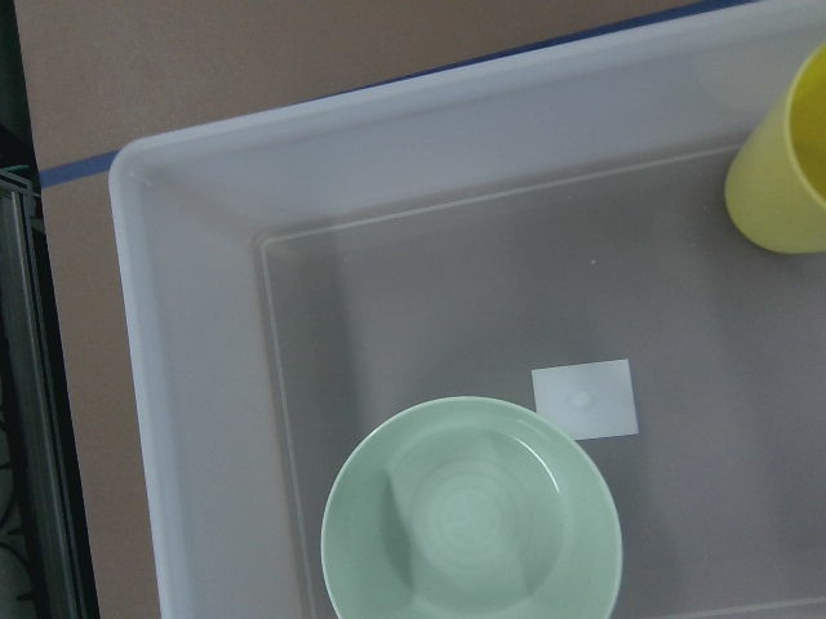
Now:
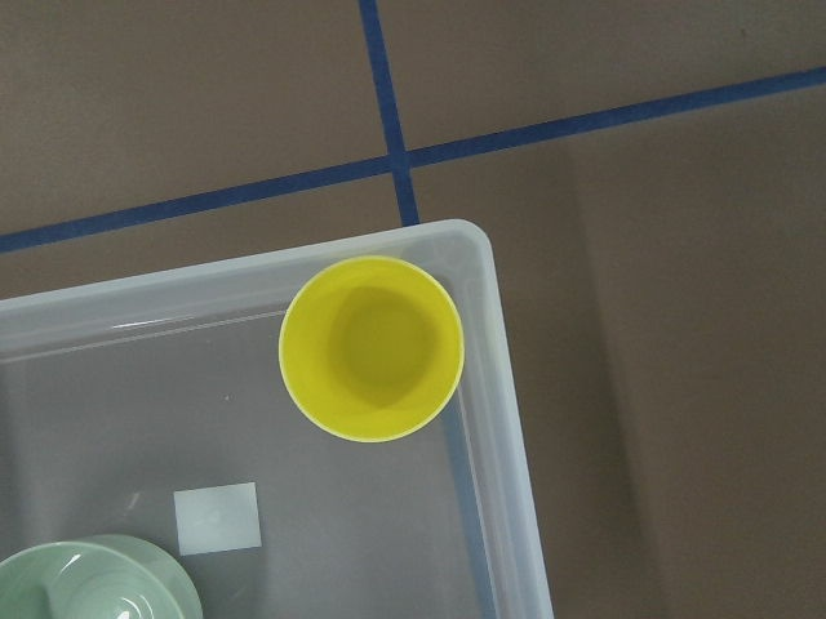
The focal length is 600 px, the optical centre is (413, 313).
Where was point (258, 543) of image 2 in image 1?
[635, 430]
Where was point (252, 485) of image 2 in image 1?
[625, 363]
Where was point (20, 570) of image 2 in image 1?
[369, 449]
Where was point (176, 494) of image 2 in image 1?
[534, 372]
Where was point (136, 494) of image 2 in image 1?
[486, 372]
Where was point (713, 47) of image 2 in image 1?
out of view
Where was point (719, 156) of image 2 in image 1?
out of view
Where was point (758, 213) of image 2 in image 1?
out of view
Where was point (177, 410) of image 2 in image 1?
[532, 276]
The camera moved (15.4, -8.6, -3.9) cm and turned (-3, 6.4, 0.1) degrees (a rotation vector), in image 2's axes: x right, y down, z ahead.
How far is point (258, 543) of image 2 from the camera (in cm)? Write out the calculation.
In image 1: (635, 430)
Lens distortion: small
With the camera's turn undone = (635, 430) rotated by (3, -6.4, -0.1) degrees = (560, 394)
Shift in x = 560 - 258 = 302 px
Pixels from centre = 560 - 413 = 147 px
Depth = (focal length * move right - pixels from centre * move ahead) / shift = (600 * 15.4 - 147 * (-3.9)) / 302 = (9240 - (-573.3)) / 302 = 9813.3 / 302 = 32.5 cm
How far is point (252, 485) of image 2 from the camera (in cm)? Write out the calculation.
In image 1: (625, 363)
Lens distortion: small
With the camera's turn undone = (625, 363) rotated by (3, -6.4, -0.1) degrees = (552, 330)
Shift in x = 552 - 252 = 300 px
Pixels from centre = 552 - 413 = 139 px
Depth = (focal length * move right - pixels from centre * move ahead) / shift = (600 * 15.4 - 139 * (-3.9)) / 300 = (9240 - (-542.1)) / 300 = 9782.1 / 300 = 32.6 cm
